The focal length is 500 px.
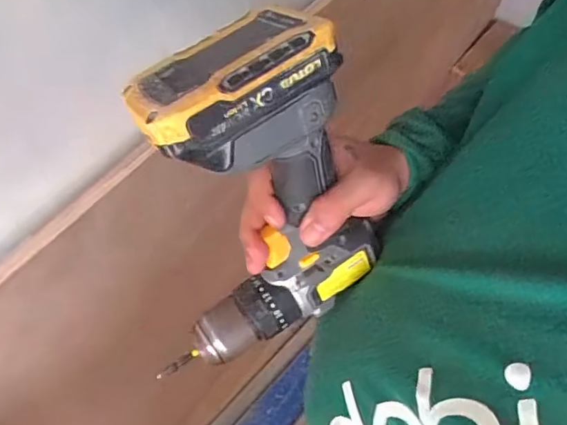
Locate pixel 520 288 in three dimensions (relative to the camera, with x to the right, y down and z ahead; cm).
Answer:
(11.3, 3.6, 24.0)

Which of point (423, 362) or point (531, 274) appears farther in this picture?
point (423, 362)

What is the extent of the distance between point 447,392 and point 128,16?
0.517 metres

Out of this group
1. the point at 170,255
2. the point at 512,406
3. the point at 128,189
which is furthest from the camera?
the point at 170,255

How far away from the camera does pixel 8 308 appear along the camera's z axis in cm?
44.8

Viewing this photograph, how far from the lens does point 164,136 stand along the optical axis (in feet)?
0.804

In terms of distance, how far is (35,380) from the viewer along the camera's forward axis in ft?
1.876

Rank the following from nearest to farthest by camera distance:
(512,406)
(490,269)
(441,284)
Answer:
(512,406)
(490,269)
(441,284)

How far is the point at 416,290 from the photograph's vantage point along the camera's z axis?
1.010 feet

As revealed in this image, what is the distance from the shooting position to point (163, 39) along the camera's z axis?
24.84 inches

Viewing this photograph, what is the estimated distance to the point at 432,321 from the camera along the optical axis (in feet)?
0.945

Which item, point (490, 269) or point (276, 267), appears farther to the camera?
point (276, 267)

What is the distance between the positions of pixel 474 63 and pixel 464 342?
1871mm

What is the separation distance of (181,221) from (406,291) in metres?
0.424

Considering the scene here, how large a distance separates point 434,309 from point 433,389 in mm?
44

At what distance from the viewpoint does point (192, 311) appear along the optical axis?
817mm

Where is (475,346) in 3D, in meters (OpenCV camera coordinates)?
(0.097, 0.068, 0.255)

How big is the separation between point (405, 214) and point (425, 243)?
0.041m

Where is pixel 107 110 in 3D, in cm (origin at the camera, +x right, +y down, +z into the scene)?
(-25.3, -14.6, 70.6)

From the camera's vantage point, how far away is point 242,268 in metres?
0.839

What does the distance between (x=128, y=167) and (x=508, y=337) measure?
15.23 inches

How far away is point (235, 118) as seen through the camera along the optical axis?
254mm
